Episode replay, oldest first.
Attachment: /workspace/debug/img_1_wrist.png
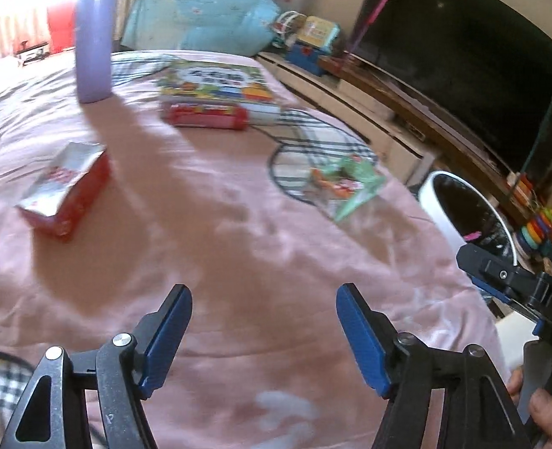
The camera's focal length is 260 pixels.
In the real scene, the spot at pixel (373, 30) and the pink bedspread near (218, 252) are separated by 147.6 centimeters, point to point.
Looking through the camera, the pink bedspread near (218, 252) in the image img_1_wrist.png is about 19.6 centimeters away.
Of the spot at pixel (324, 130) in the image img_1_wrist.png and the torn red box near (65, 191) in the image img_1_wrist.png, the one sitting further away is the spot at pixel (324, 130) in the image img_1_wrist.png.
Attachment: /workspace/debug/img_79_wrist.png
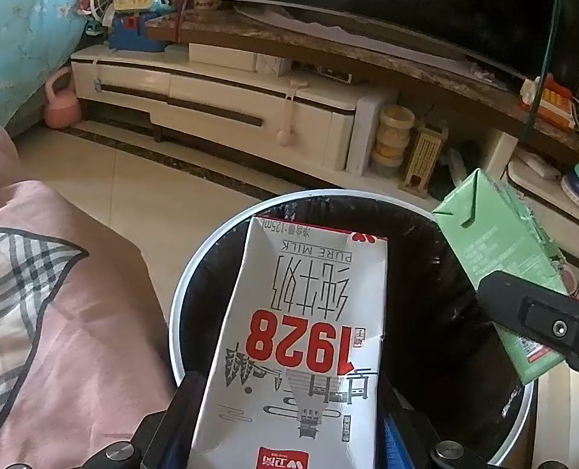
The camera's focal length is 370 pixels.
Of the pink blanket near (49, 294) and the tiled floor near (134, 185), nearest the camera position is the pink blanket.
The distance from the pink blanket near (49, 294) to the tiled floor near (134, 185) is 97.2 centimeters.
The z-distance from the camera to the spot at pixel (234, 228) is 22.7 centimeters.
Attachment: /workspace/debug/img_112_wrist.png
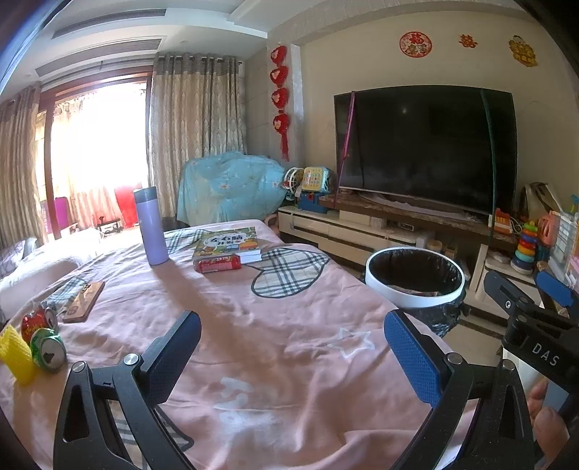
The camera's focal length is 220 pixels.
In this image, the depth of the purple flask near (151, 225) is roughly 47.8 centimeters.
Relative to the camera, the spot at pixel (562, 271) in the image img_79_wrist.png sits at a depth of 11.4 centimeters.
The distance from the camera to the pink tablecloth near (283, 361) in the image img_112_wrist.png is 24.2 centimeters.
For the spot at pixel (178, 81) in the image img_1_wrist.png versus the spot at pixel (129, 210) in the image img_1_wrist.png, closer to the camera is the spot at pixel (129, 210) in the image img_1_wrist.png.
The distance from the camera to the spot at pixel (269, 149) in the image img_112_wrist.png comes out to 222.7 centimeters.
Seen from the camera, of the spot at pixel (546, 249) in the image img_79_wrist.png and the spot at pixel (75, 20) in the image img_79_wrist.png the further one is the spot at pixel (75, 20) in the image img_79_wrist.png.
